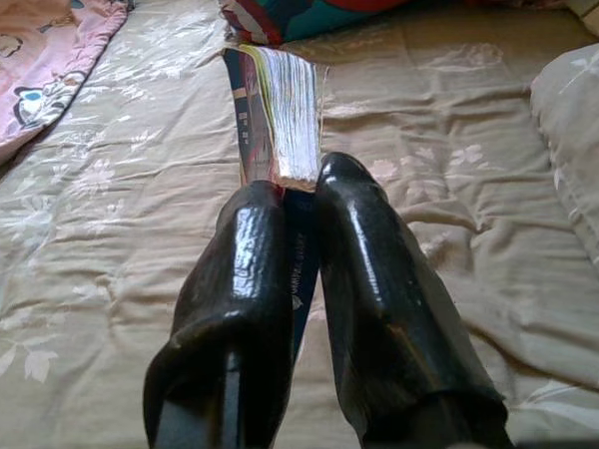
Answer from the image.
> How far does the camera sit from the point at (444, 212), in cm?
~47.2 centimeters
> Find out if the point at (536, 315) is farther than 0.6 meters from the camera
no
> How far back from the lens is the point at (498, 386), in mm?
~338 millimeters
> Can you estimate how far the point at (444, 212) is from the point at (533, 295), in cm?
~13.2 centimeters
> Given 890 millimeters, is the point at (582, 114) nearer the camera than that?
yes
